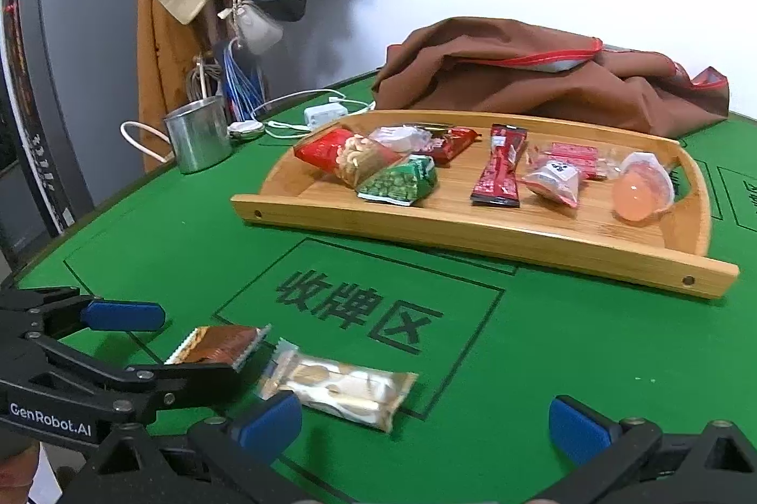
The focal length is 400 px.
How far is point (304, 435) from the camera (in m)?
0.17
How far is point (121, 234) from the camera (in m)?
0.36
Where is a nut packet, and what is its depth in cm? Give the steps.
Pixel: (357, 393)
Edge pixels: (329, 413), (343, 362)
Size in pixels = sqrt((343 - 329)^2 + (413 - 362)^2) = 53 px
True size: about 2.4 cm
Distance from the camera = focal length * true size / size in pixels = 400 * 2.4 / 53 = 18.1 cm
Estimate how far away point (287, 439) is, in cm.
11.4
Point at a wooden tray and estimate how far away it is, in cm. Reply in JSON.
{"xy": [663, 252], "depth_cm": 20.1}
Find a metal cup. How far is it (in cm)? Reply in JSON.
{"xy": [195, 126], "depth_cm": 43.8}
